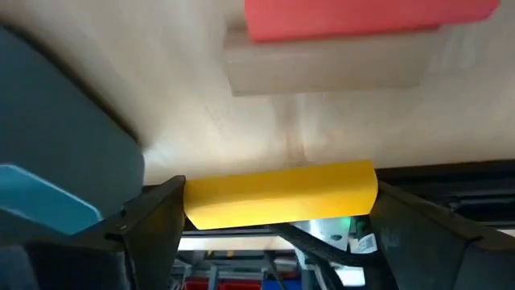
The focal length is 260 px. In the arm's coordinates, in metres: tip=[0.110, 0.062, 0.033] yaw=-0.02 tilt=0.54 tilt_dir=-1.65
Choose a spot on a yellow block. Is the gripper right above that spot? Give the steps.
Yellow block: at (280, 194)
Spot straight below the gripper: (283, 193)
Error right in the image ~ -0.002 m
Error up in the image ~ 0.009 m
Image right, in the arm's axes = (cos(yaw), sin(yaw)) = (cos(-0.02), sin(-0.02)) = (1.000, -0.020)
Image up, in the arm's axes = (-sin(yaw), cos(yaw)) = (0.020, 1.000)
Move = error right * image right + error up * image up = -0.002 * (1.000, -0.020) + 0.009 * (0.020, 1.000) = (-0.002, 0.009) m
Goal = tip + move = (0.110, 0.062) + (-0.002, 0.009) = (0.108, 0.071) m
Distance to move = sqrt((-0.002)**2 + 0.009**2) = 0.009 m
Lined up (within 0.02 m)? 0.009 < 0.02, so yes
